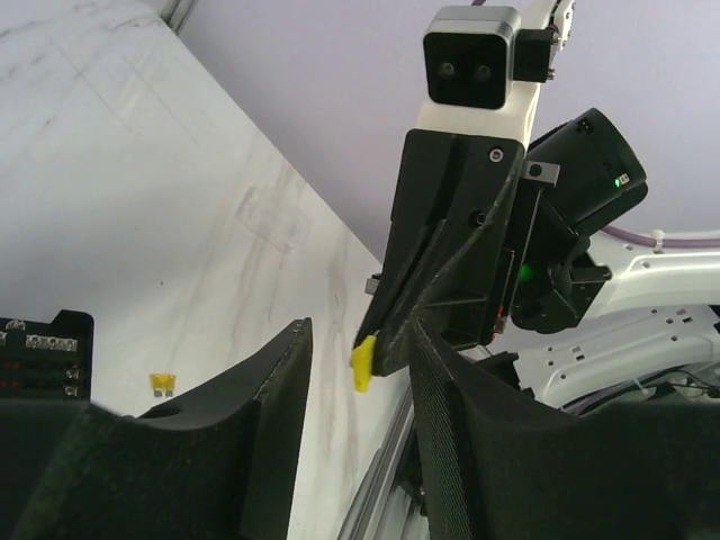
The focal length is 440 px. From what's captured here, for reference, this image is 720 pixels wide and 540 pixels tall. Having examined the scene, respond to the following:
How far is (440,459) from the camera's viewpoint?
0.283 feet

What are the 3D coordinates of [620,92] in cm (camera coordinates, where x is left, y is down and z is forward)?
(-37.4, -25.9, 62.8)

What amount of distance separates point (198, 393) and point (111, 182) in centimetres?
43.8

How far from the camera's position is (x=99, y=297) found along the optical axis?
0.365m

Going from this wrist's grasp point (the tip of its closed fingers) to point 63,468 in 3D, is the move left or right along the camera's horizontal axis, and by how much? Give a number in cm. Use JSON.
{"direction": "left", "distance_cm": 1.6}

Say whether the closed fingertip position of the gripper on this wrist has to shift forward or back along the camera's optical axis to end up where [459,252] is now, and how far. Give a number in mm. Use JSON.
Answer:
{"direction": "forward", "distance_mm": 42}

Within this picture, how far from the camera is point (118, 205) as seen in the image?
434mm

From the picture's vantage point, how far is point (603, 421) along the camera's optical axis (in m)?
0.035

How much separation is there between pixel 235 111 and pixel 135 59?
157mm

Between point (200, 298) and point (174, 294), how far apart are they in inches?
1.05

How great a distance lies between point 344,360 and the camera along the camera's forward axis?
21.11 inches

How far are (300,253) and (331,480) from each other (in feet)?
0.973

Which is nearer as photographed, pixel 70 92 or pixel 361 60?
pixel 70 92

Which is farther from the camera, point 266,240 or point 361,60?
point 361,60

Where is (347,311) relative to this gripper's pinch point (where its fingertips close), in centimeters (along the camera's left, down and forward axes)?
(1.3, 3.5, 45.1)

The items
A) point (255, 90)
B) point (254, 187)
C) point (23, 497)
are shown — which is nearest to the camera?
point (23, 497)

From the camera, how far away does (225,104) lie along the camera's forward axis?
2.309 ft

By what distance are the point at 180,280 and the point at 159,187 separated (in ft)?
0.412

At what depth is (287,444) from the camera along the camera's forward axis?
0.102 m

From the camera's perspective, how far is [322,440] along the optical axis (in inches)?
17.32

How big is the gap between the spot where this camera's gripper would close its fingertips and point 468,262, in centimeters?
9.0

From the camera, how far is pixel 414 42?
0.667 m

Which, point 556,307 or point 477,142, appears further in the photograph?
point 556,307

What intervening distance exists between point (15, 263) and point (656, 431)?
1.361ft

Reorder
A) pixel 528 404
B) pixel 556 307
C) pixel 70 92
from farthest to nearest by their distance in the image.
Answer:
pixel 70 92 > pixel 556 307 > pixel 528 404

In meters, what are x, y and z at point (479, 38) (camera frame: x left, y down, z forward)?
(-0.054, -0.106, 0.199)

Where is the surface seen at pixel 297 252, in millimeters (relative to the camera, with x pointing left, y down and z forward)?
(87, -27, 601)
